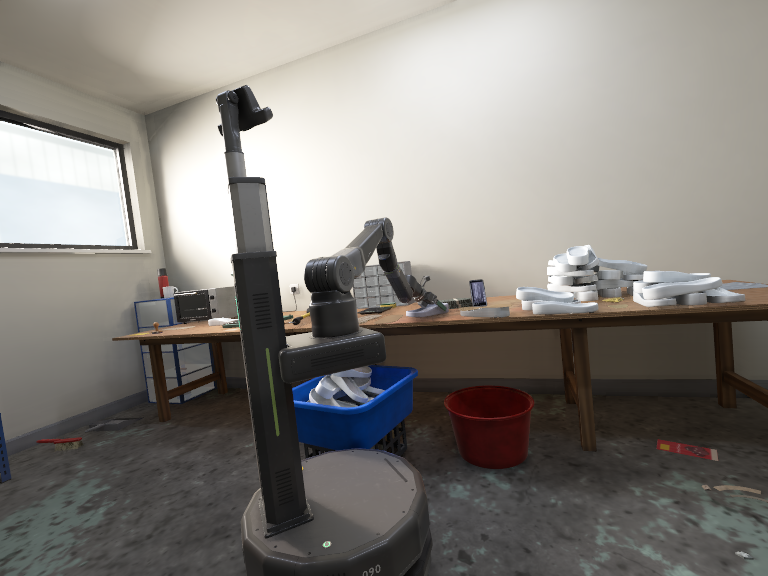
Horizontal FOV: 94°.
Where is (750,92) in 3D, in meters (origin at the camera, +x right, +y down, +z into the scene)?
(1.907, -1.017, 1.848)

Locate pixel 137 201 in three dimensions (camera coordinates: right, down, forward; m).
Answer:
(-2.227, -0.781, 3.208)

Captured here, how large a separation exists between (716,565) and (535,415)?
1037 mm

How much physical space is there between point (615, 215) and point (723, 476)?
1373 millimetres

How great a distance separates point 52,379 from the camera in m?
2.517

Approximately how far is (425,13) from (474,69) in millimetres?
528

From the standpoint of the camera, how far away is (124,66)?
2595mm

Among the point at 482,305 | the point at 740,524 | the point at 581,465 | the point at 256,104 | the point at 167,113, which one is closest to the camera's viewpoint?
the point at 256,104

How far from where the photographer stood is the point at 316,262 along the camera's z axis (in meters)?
1.063

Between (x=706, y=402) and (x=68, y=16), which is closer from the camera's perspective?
(x=706, y=402)

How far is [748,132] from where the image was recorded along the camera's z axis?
1864 millimetres

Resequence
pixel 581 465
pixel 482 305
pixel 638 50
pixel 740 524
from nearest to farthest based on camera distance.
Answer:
pixel 740 524 < pixel 581 465 < pixel 482 305 < pixel 638 50

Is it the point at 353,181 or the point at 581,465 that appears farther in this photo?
the point at 353,181

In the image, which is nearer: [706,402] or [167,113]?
[706,402]

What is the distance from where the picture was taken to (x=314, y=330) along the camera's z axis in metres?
1.057

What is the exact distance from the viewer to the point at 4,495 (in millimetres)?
1785

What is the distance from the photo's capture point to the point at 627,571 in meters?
0.999

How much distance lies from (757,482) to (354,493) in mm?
1467

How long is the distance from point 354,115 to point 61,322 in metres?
2.624

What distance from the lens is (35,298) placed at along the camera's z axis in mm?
2467

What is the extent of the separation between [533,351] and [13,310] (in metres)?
3.444

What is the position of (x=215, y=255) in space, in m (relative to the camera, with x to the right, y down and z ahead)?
(-1.508, -0.291, 3.179)

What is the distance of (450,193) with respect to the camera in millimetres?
2421
